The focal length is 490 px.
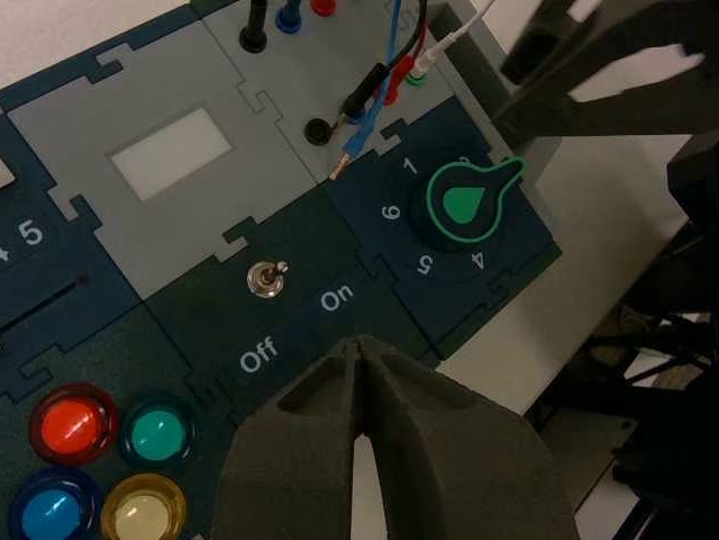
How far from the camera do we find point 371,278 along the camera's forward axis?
241 millimetres

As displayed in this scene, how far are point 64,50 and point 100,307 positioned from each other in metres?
0.152

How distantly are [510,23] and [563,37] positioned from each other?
25.1cm

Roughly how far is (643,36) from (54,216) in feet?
0.724

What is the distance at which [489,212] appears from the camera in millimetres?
246

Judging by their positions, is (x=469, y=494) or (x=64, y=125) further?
(x=64, y=125)

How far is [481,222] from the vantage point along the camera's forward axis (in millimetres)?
243

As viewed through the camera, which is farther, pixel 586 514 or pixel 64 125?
pixel 586 514

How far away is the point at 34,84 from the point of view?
0.661 ft

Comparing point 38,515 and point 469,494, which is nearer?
point 469,494

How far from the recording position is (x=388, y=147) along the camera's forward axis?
0.255 m

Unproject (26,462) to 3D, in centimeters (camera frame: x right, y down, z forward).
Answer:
(-13.0, 7.6, 18.0)

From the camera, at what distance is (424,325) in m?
0.247

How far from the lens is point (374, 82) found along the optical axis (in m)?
0.219

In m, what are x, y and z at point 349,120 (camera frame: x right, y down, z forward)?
(-0.005, -0.076, 0.248)

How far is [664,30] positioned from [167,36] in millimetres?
200

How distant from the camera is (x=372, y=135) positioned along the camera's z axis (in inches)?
9.97

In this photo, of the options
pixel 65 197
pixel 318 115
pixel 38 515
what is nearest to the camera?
pixel 38 515

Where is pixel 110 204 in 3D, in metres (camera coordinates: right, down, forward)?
(-0.109, -0.029, 0.205)

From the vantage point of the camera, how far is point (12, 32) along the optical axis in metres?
0.243

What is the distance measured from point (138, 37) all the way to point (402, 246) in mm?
161

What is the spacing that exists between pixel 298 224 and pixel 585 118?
0.127 metres

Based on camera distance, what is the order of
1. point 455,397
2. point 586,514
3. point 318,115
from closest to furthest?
point 455,397 < point 318,115 < point 586,514
